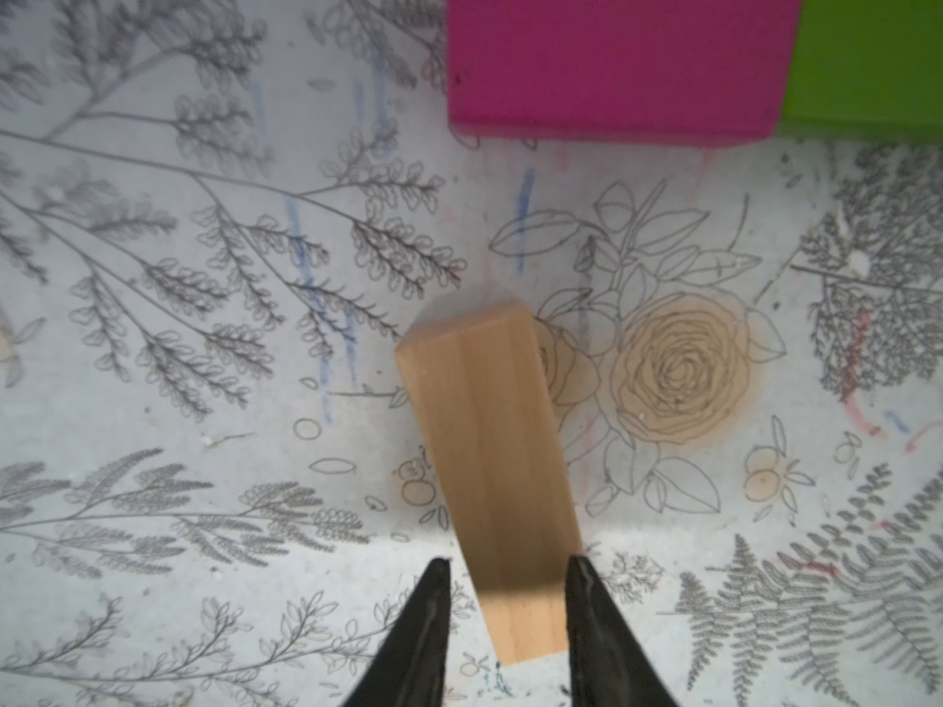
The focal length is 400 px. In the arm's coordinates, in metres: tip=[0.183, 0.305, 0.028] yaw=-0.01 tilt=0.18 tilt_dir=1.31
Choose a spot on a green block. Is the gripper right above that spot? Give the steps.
Green block: pixel (932, 68)
Where the gripper would land: (510, 579)
Offset right in the image ≈ 0.078 m
Offset up in the image ≈ 0.103 m
Image right, in the arm's axes = (cos(yaw), sin(yaw)) = (cos(-0.01), sin(-0.01)) = (1.000, -0.010)
Image up, in the arm's axes = (-sin(yaw), cos(yaw)) = (0.010, 1.000)
Move = offset right × image right + offset up × image up = 0.078 × (1.000, -0.010) + 0.103 × (0.010, 1.000) = (0.079, 0.102) m
Target = tip + move = (0.183, 0.305) + (0.079, 0.102) = (0.262, 0.407) m
Distance to move = √(0.079² + 0.102²) = 0.129 m
Lined up (within 0.02 m)? 0.129 ≥ 0.02, so no
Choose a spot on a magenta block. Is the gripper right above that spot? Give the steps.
Magenta block: pixel (615, 68)
Where the gripper would land: (510, 579)
Offset right in the image ≈ 0.018 m
Offset up in the image ≈ 0.101 m
Image right, in the arm's axes = (cos(yaw), sin(yaw)) = (cos(-0.01), sin(-0.01)) = (1.000, -0.010)
Image up, in the arm's axes = (-sin(yaw), cos(yaw)) = (0.010, 1.000)
Move = offset right × image right + offset up × image up = 0.018 × (1.000, -0.010) + 0.101 × (0.010, 1.000) = (0.019, 0.101) m
Target = tip + move = (0.183, 0.305) + (0.019, 0.101) = (0.202, 0.406) m
Distance to move = √(0.019² + 0.101²) = 0.103 m
Lined up (within 0.02 m)? 0.103 ≥ 0.02, so no
